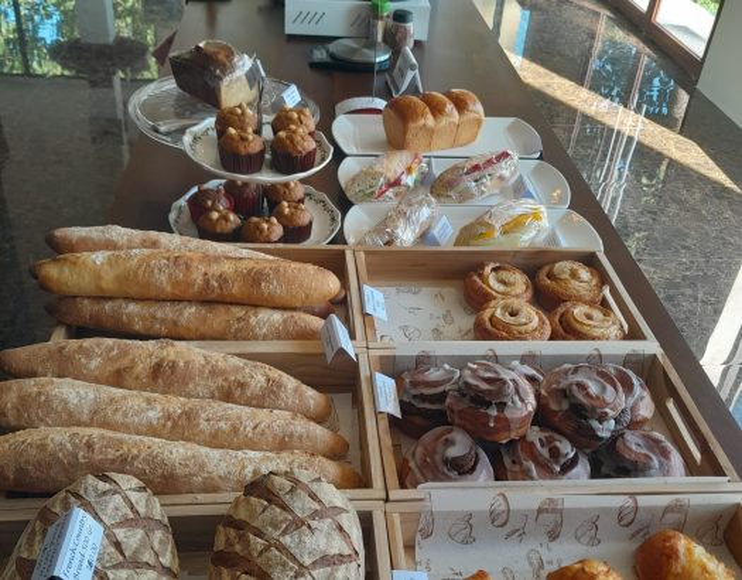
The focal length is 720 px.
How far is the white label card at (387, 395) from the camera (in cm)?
117.2
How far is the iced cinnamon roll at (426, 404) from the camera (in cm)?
119.9
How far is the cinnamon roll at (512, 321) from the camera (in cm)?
138.0
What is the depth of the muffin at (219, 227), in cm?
150.6
